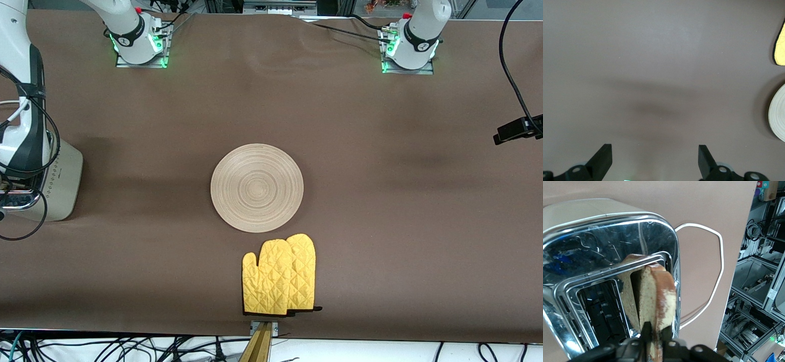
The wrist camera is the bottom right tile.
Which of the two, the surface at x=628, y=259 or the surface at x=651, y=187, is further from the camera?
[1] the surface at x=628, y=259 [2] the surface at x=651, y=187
2
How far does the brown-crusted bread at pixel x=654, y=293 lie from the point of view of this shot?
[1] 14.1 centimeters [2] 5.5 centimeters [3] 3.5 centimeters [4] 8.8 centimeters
1
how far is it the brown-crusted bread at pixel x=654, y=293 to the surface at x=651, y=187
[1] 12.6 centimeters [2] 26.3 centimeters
2
